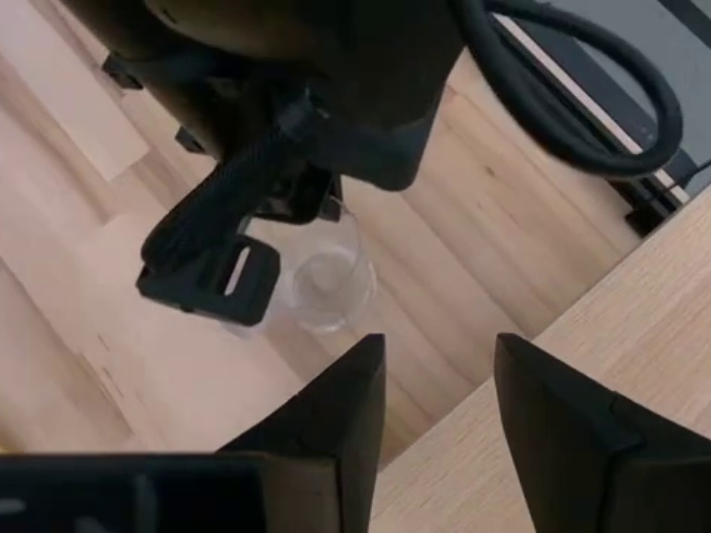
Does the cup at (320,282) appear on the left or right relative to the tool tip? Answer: Left
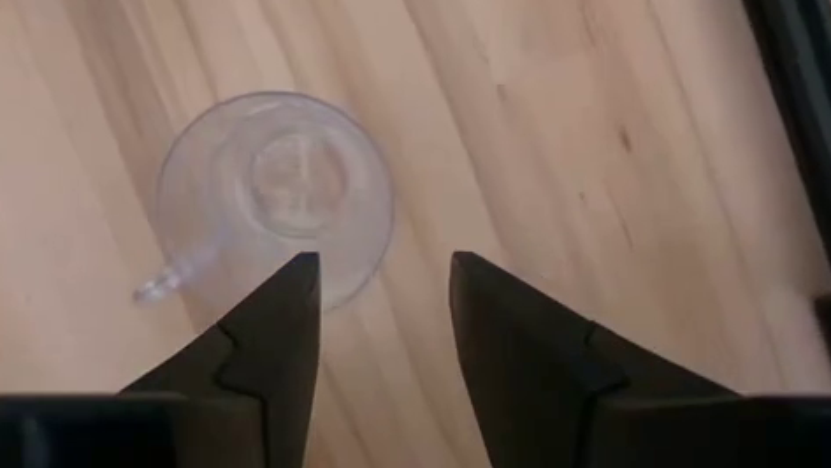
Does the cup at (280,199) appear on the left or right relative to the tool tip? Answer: Left
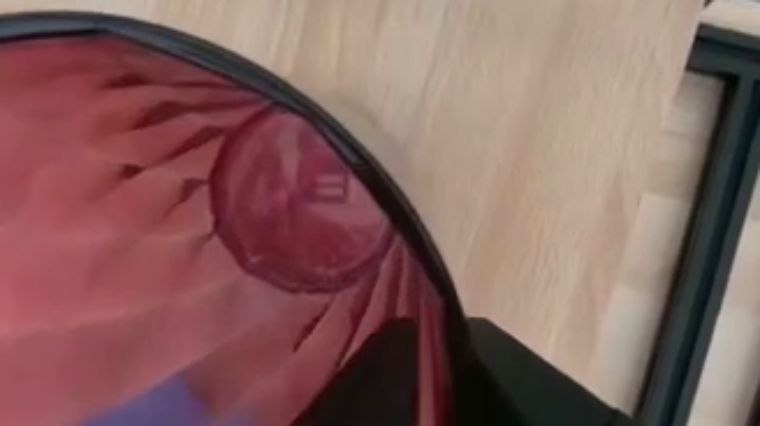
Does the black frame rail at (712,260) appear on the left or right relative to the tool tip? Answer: Right
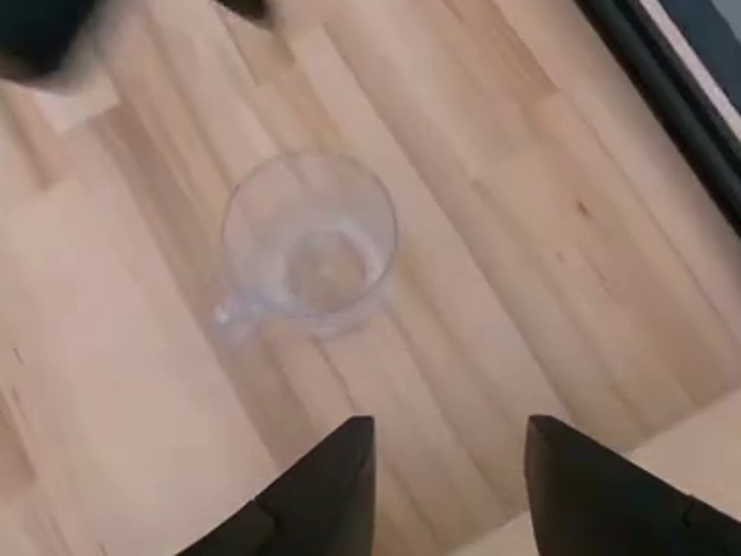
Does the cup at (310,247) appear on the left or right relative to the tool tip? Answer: Left
